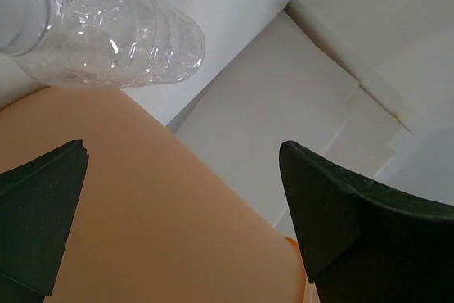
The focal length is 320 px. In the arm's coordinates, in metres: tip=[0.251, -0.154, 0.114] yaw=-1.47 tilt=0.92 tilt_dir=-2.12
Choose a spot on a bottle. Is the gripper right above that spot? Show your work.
Bottle: at (149, 42)
Where the gripper would land: (32, 1)
Offset right in the image ≈ 0.030 m
Offset up in the image ≈ -0.024 m
Image right, in the arm's axes = (cos(yaw), sin(yaw)) = (cos(-1.47), sin(-1.47)) = (0.101, -0.995)
Image up, in the arm's axes = (-sin(yaw), cos(yaw)) = (0.995, 0.101)
Move = offset right · image right + offset up · image up = 0.030 · (0.101, -0.995) + (-0.024) · (0.995, 0.101) = (-0.021, -0.032) m
Target = tip + move = (0.251, -0.154) + (-0.021, -0.032) = (0.230, -0.186) m
Length of the move = √((-0.021)² + (-0.032)²) = 0.038 m
Lined up (within 0.02 m)? 0.038 ≥ 0.02, so no
